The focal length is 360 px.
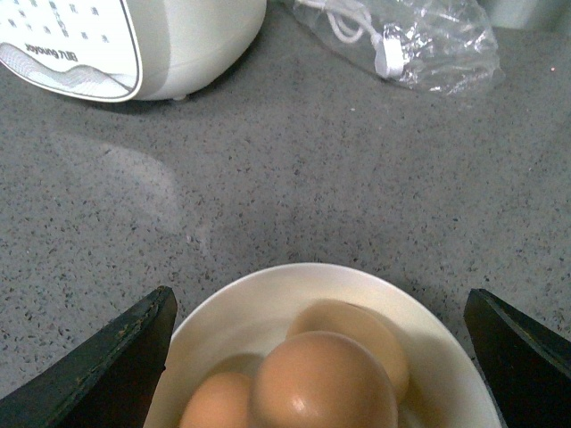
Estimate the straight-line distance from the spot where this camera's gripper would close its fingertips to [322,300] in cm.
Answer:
4.8

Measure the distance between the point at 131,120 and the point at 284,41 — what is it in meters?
0.185

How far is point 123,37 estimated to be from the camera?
22.1 cm

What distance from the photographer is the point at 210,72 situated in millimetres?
284

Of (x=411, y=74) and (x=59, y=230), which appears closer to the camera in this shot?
(x=59, y=230)

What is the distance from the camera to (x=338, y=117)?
0.956ft

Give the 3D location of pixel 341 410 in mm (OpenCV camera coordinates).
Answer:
(12, 44, 80)

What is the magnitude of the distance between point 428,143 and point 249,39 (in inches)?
7.25

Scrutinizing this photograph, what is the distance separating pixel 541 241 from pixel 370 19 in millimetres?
255

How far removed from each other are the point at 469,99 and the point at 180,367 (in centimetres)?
31.2

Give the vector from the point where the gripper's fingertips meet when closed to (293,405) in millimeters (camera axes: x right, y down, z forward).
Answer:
(-6, 21, -19)

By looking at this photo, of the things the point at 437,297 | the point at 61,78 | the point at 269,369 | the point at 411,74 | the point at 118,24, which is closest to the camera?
the point at 269,369

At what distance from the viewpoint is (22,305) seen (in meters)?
0.189

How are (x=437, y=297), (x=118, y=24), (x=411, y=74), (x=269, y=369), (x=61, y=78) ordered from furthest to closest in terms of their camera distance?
1. (x=411, y=74)
2. (x=61, y=78)
3. (x=118, y=24)
4. (x=437, y=297)
5. (x=269, y=369)

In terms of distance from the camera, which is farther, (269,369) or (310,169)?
(310,169)

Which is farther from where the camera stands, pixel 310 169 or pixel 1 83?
pixel 1 83

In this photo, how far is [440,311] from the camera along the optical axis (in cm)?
18.5

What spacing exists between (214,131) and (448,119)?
0.190 m

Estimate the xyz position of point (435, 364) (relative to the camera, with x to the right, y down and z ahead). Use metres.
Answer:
(0.056, 0.054, 0.131)

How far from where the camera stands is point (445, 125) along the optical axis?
285 millimetres

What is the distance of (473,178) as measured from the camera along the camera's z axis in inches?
9.69

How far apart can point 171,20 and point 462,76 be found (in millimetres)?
237

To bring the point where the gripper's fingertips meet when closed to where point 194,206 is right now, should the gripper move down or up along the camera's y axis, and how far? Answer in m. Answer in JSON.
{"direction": "up", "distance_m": 0.030}

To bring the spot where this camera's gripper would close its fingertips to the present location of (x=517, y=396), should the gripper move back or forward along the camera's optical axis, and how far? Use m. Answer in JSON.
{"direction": "back", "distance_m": 0.018}

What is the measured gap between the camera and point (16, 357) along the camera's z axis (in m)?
0.172

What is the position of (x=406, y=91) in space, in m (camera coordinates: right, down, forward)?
(0.108, -0.114, 0.317)

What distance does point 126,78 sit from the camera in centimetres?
24.6
